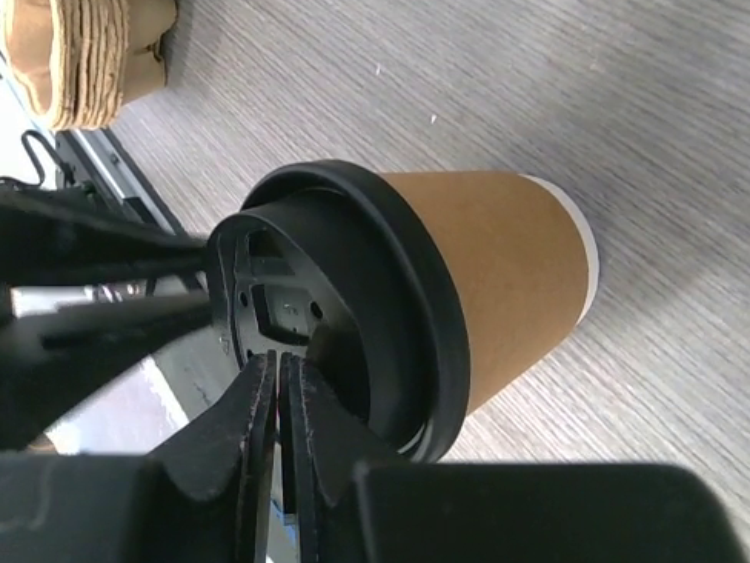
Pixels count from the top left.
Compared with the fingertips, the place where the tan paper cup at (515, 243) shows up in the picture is higher.
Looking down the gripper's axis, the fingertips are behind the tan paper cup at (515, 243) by 3 centimetres.
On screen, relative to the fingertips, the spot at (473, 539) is lower.
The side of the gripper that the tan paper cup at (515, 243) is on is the right.
